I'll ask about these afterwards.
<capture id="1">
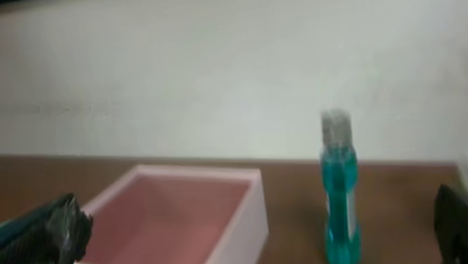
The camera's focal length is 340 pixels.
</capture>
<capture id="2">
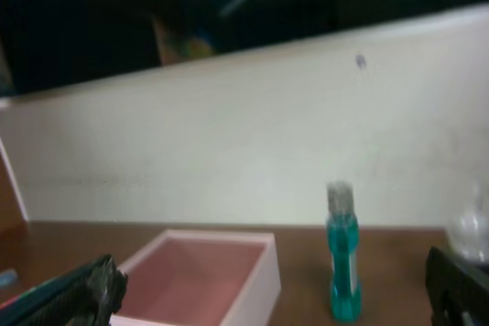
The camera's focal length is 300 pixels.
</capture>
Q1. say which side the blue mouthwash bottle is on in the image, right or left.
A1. right

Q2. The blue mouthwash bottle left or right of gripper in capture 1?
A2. right

